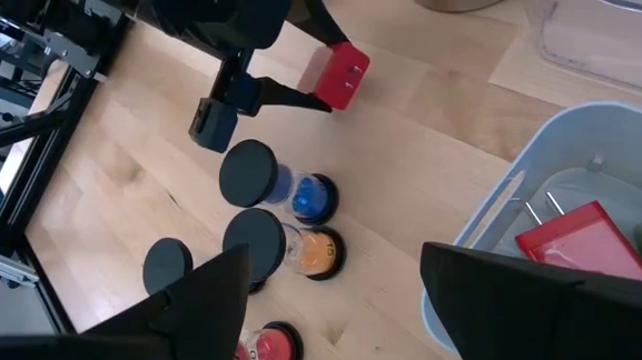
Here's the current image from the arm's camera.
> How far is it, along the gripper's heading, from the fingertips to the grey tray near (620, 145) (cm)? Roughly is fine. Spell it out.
nine centimetres
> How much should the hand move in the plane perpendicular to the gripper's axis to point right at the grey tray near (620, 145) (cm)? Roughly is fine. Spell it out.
right: fifteen centimetres; up: two centimetres
